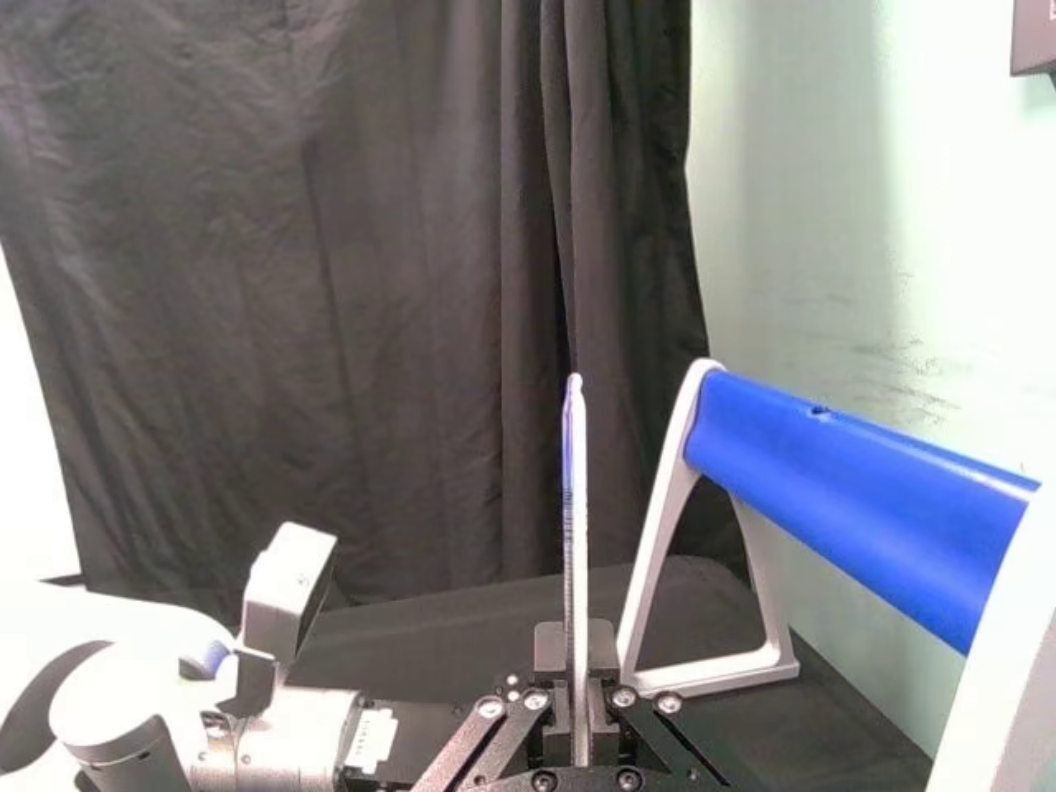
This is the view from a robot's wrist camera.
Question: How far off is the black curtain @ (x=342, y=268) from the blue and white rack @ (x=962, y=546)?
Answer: 110 cm

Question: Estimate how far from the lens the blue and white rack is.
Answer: 25 cm

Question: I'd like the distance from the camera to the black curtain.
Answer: 117 cm

